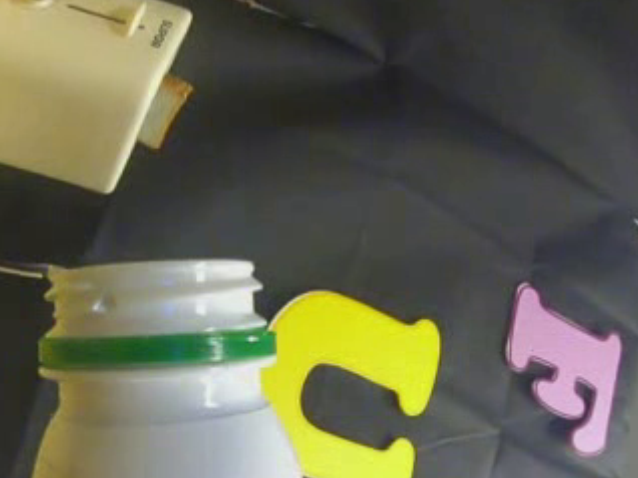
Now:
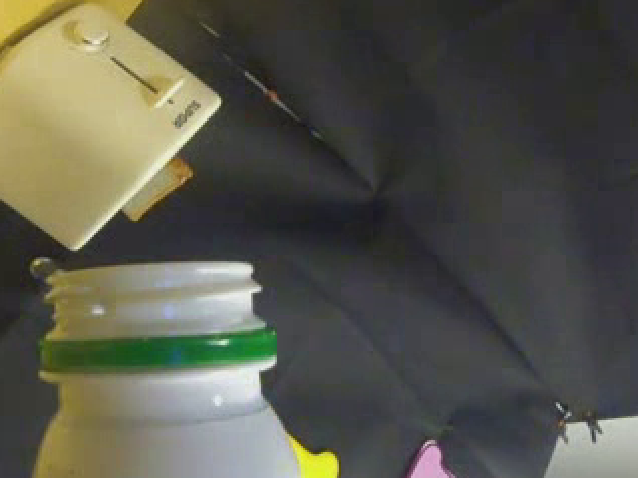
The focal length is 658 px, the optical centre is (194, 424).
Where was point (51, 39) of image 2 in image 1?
[2, 7]
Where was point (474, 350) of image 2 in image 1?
[538, 195]
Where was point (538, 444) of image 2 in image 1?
[631, 264]
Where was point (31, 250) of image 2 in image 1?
[67, 210]
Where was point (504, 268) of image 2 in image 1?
[536, 107]
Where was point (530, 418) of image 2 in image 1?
[615, 240]
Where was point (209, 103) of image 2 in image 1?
[180, 18]
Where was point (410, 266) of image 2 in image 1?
[445, 127]
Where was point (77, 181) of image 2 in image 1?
[84, 129]
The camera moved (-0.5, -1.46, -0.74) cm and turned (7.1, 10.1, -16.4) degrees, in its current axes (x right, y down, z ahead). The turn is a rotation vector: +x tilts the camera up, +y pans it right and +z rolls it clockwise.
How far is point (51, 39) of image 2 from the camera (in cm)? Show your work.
In image 1: (2, 7)
Lens distortion: too large to triangulate
Depth: about 43.3 cm
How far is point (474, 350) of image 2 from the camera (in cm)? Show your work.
In image 1: (538, 195)
Lens distortion: too large to triangulate
Depth: about 114.0 cm
